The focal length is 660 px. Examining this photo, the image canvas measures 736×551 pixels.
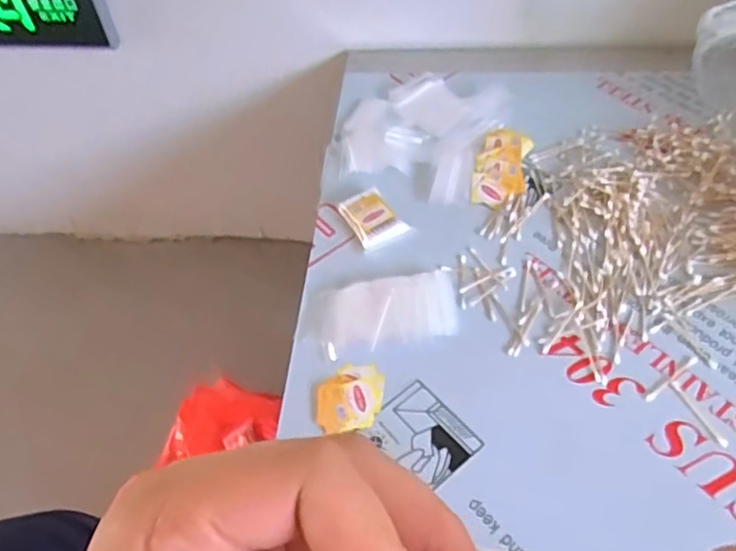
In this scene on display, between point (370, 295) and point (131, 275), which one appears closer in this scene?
point (370, 295)

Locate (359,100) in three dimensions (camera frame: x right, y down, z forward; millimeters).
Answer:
(-12, -250, 938)

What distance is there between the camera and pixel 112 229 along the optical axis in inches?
57.34

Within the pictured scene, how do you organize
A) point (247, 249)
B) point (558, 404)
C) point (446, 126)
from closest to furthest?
point (558, 404) < point (446, 126) < point (247, 249)

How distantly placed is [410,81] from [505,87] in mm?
136

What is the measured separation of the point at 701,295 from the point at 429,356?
0.296 metres

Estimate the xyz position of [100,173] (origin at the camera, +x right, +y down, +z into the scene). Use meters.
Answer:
(-0.559, -0.214, 1.374)

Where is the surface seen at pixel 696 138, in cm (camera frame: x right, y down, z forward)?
(40.8, -17.0, 81.5)

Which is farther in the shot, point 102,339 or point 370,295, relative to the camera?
point 102,339

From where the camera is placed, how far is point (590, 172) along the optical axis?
79.9 centimetres

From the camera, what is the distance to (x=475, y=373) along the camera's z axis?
0.653 metres

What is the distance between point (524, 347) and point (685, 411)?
157 millimetres

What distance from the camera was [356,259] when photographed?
75.5 centimetres

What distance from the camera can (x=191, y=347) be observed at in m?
1.282

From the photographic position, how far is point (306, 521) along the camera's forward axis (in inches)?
5.38

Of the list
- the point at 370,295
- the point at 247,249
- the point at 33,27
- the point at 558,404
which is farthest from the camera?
the point at 247,249

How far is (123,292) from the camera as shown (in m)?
1.313

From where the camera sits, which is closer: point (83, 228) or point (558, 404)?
point (558, 404)

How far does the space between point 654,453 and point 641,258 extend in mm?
223

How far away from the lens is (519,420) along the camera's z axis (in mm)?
625

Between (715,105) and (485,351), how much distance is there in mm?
491

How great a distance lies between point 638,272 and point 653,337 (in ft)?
0.265

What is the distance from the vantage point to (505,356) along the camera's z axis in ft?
2.175
